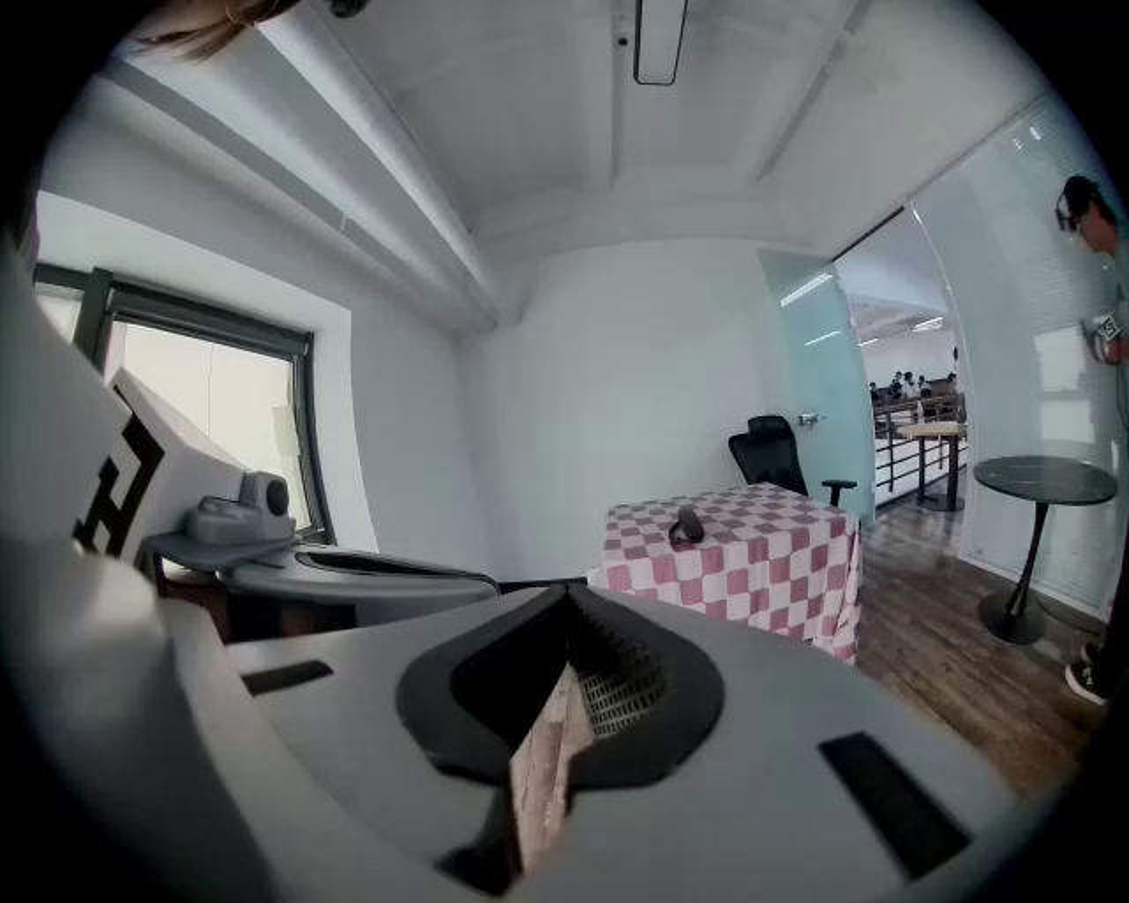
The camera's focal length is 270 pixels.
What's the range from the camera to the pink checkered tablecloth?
~24.1 in

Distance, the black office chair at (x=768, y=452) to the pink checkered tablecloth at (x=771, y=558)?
~48.6 in

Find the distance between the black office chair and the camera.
~60.4 in

